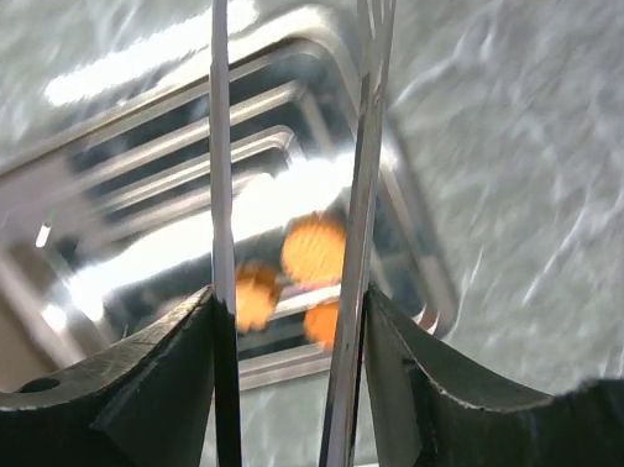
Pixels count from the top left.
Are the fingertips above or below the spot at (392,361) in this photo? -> Above.
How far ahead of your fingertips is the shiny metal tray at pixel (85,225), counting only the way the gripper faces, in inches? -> 6.5 in.
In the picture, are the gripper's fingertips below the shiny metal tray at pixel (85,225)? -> Yes.
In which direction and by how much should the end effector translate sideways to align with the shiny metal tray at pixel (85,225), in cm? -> 16.9 cm left.
